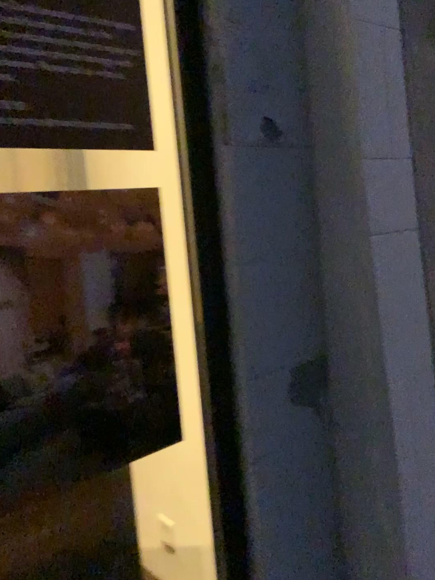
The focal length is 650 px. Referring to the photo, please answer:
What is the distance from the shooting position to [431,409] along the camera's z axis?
74.6 inches

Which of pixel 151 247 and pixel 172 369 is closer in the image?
pixel 151 247

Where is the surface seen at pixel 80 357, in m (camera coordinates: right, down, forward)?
(-0.28, 0.14, 1.36)

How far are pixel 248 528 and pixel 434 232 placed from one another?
3.46 ft

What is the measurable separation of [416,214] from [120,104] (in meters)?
0.98

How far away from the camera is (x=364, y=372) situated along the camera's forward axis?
1747 millimetres

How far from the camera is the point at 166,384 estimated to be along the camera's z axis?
1.60m

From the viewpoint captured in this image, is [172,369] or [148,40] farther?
[172,369]

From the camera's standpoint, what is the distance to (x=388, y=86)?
1.81m

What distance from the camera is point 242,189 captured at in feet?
5.29

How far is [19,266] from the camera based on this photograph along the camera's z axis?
125cm

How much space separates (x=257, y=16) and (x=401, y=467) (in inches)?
50.3

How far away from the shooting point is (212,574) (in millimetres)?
1710

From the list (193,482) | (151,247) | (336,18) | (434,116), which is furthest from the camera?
(434,116)

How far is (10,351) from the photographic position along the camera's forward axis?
1.24m

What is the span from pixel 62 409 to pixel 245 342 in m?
0.51

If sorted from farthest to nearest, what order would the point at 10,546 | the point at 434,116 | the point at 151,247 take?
the point at 434,116 > the point at 151,247 > the point at 10,546

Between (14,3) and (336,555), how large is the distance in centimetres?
165

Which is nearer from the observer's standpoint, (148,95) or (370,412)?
(148,95)

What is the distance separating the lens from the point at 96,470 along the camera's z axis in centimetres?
141

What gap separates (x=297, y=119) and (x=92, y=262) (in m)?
0.71

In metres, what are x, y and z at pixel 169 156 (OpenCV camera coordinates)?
(-0.11, -0.32, 1.53)

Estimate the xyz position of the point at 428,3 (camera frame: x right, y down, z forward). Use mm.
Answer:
(660, -894, 1981)
